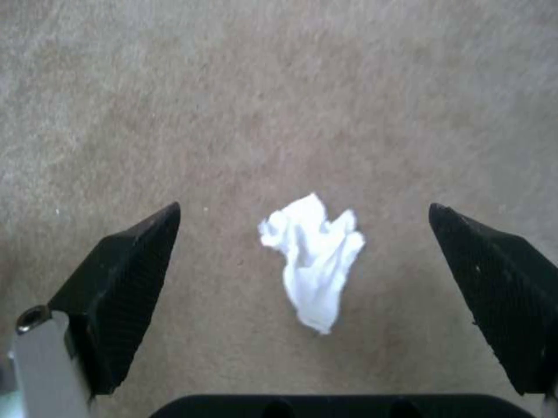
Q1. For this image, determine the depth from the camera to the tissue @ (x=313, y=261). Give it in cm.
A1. About 25cm.

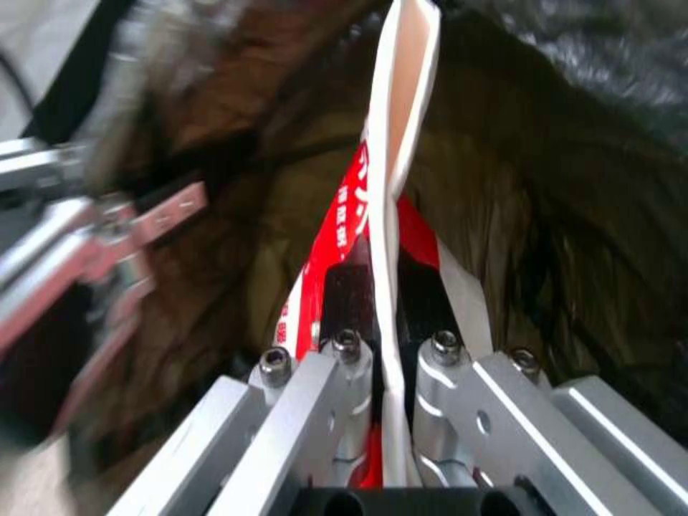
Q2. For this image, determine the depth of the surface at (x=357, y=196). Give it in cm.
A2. About 13cm.

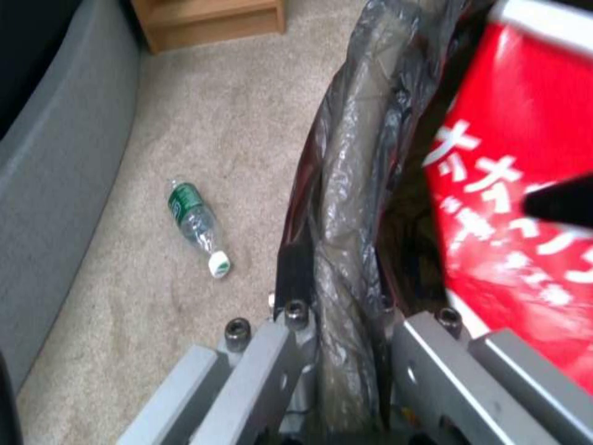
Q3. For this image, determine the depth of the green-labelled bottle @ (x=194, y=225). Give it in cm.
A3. About 55cm.

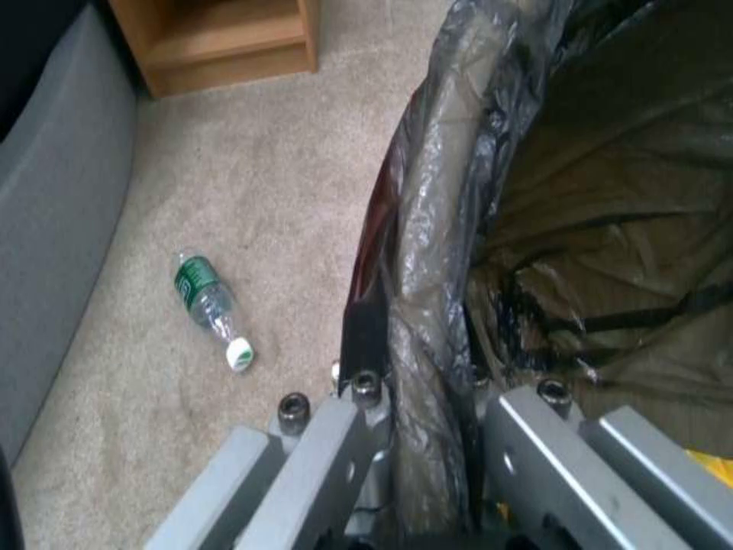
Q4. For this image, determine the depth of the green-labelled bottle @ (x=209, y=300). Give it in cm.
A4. About 55cm.

